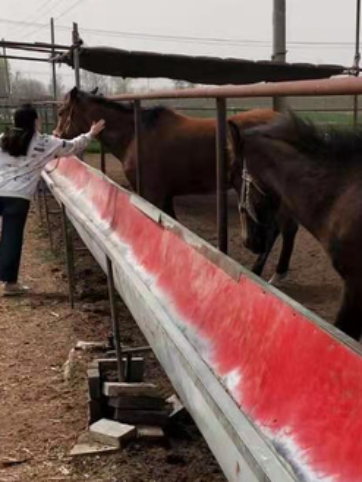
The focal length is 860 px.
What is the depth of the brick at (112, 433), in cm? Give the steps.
Endpoints: (88, 426), (134, 439)
True size ~ 23.0 cm
Apparent size = sqrt((134 - 88)**2 + (439 - 426)**2) = 48 px
Depth = focal length * true size / apparent size = 860 * 23.0 / 48 = 412.1 cm
